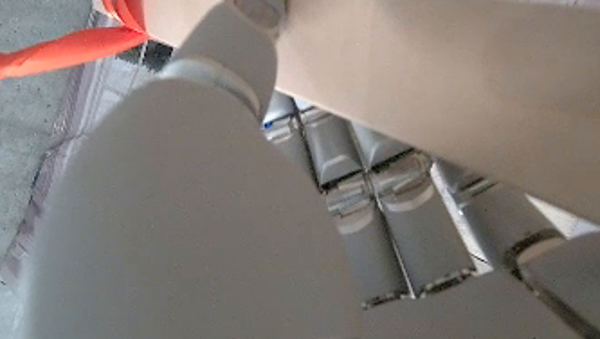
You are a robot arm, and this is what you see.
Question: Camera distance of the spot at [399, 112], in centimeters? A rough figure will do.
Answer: 10 centimeters

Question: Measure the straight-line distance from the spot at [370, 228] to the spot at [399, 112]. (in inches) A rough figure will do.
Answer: 1 inch

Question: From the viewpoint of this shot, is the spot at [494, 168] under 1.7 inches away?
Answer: no

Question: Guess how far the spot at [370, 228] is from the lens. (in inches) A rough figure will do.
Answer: 4 inches

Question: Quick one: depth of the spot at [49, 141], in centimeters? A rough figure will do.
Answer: 97 centimeters

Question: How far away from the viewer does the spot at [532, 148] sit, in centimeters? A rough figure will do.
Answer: 8 centimeters

